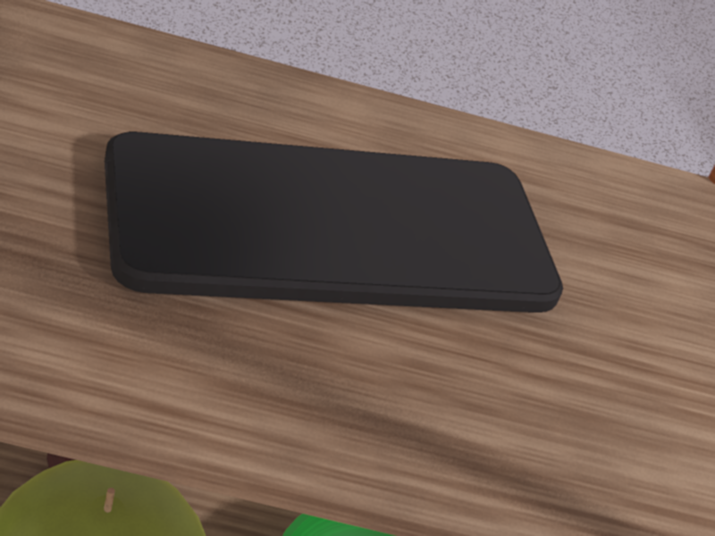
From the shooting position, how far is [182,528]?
17.63 inches

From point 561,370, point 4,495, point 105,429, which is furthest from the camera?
point 4,495

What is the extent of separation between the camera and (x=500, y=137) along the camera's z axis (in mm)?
481

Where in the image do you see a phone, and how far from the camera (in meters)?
(322, 225), 0.405 meters

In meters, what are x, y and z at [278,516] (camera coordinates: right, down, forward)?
(-0.033, 0.104, 0.546)

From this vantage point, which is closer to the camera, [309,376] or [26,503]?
[309,376]

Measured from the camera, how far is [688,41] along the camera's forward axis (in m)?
2.31

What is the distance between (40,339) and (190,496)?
8.04 inches

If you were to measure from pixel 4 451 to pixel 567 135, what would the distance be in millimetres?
1555

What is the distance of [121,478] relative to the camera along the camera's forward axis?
1.477 ft

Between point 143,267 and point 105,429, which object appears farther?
point 143,267

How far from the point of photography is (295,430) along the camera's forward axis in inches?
13.85

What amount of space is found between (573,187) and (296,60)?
1530mm

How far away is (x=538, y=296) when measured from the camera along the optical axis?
40.6cm

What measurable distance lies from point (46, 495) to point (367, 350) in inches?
5.29

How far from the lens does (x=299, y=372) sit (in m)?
0.37

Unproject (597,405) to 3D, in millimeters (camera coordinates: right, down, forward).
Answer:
(72, 41, 388)

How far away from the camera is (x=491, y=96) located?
2022 mm
